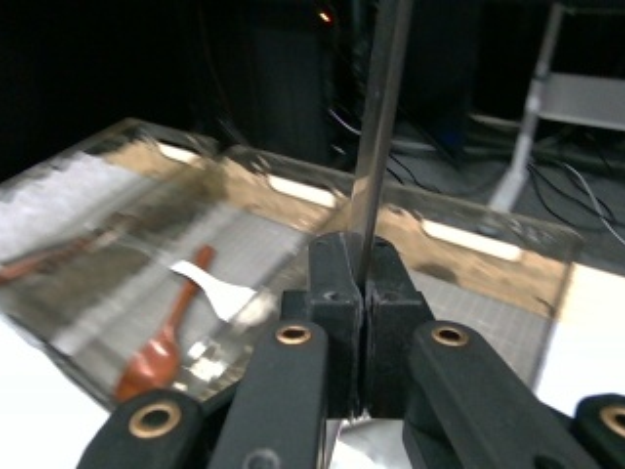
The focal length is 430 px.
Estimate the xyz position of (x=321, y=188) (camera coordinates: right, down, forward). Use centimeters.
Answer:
(0.8, -4.5, 41.5)

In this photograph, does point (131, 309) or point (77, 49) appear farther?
point (77, 49)

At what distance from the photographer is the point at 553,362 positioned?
0.991ft

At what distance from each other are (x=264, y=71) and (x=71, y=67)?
23.54 inches

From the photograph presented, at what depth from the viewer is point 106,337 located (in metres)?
0.364

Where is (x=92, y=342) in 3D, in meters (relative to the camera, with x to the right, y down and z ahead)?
(-0.190, 0.094, 0.361)

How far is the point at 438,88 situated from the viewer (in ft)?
4.683

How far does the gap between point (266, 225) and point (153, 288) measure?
5.19 inches

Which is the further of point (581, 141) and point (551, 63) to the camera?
point (581, 141)

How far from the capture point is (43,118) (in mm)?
1030

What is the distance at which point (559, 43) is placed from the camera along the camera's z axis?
1.459m

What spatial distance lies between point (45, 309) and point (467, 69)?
131.3 centimetres

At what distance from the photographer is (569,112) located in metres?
1.382

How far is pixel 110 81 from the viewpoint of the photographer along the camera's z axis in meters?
1.213

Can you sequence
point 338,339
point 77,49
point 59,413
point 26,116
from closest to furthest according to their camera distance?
point 338,339 → point 59,413 → point 26,116 → point 77,49

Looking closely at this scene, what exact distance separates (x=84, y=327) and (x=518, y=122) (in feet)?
5.990

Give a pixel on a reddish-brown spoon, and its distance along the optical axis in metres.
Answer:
(157, 346), 0.326 metres

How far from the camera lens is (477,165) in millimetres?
1630

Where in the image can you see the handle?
[379, 127]
